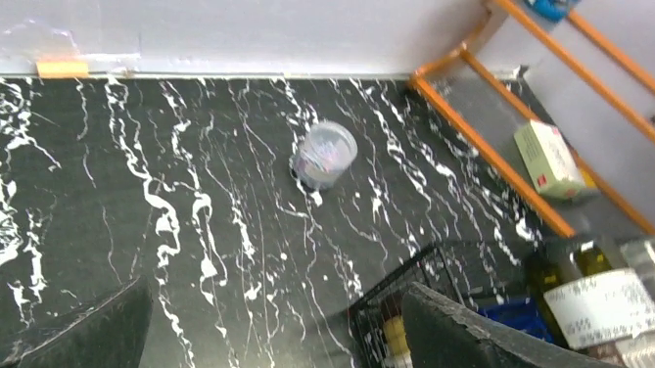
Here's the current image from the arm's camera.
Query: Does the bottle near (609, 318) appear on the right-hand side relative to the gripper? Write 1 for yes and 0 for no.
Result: 1
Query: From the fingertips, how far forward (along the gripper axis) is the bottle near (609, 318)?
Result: Around 66mm to go.
